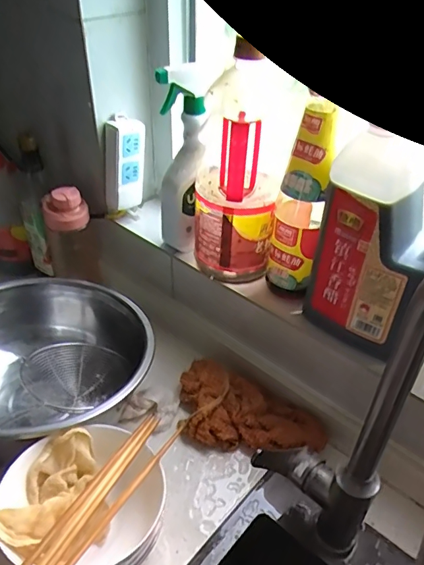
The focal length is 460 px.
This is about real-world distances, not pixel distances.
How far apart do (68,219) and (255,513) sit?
0.483 metres

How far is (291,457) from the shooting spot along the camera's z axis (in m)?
0.494

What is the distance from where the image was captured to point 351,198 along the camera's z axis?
1.500ft

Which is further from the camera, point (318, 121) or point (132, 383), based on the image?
point (132, 383)

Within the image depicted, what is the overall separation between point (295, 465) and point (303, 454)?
1.4cm

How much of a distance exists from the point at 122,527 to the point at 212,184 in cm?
39.4

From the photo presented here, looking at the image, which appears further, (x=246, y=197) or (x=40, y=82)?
(x=40, y=82)

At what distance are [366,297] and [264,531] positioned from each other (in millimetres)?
392

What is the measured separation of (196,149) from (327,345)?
306mm

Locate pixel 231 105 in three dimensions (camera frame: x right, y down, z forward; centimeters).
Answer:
(2.1, -18.9, 50.0)

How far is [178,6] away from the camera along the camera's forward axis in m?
0.634

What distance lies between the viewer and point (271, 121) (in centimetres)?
52.7

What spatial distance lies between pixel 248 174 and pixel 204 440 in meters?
0.336

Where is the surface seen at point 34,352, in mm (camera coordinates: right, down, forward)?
(-252, 100, 656)

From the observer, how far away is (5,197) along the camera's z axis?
2.590 feet

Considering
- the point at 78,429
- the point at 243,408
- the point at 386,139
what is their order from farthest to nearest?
1. the point at 243,408
2. the point at 78,429
3. the point at 386,139

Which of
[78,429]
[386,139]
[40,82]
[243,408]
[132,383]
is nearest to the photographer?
[386,139]

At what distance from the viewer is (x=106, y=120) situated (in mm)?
675

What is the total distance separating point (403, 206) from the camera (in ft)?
1.493

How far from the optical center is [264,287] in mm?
634

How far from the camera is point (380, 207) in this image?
0.443 m

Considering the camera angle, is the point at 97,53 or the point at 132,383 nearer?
the point at 132,383

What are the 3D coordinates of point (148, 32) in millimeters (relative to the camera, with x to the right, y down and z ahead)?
(-90, -351, 659)
